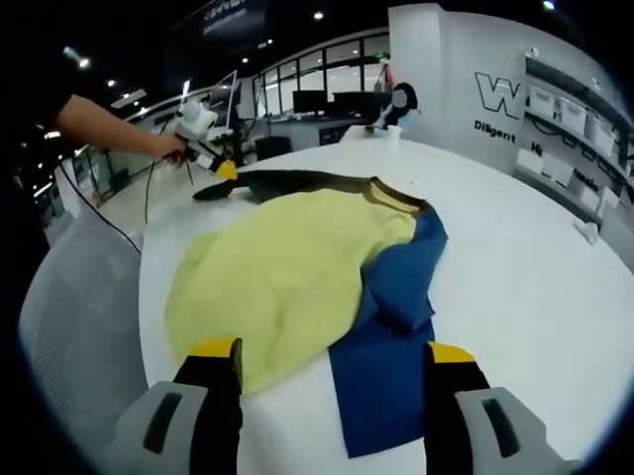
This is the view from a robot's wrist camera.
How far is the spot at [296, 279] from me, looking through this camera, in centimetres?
23.3
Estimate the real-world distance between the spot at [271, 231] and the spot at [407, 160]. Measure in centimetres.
54.1
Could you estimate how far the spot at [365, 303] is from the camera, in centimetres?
17.8
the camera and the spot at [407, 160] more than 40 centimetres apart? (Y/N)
Y
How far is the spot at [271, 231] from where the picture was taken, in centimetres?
30.1
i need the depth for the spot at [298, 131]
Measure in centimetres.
217.7
